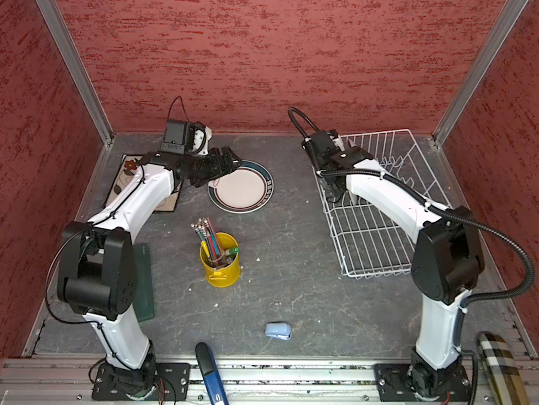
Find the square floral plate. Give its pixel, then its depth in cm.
(170, 203), 102.5 cm
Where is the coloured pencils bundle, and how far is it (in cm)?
(206, 233), 80.4 cm
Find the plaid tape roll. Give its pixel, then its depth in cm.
(506, 379), 73.1 cm
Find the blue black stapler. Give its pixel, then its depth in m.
(202, 349), 0.746 m
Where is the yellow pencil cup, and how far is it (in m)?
(221, 268), 0.803 m
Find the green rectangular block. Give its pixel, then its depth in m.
(143, 310), 0.839 m
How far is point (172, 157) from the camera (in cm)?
67.9
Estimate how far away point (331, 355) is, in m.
0.797
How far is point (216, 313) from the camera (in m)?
0.850
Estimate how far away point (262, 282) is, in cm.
90.3
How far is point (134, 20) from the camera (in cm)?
95.4
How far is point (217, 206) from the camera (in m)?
1.027
